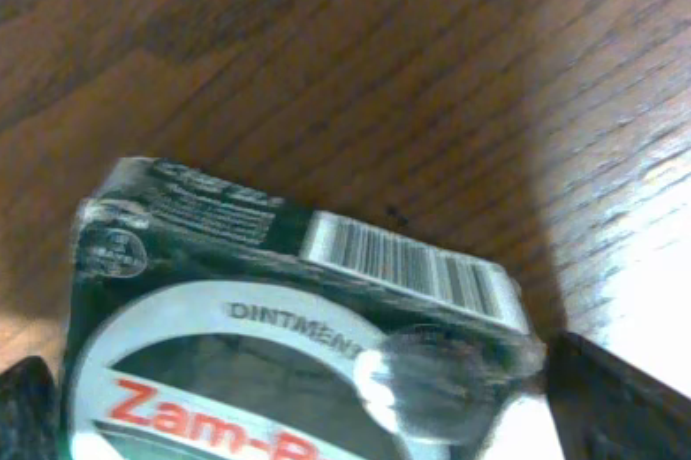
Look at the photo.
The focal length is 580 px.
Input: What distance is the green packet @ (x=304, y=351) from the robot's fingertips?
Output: Around 2.2 centimetres to the green packet @ (x=304, y=351).
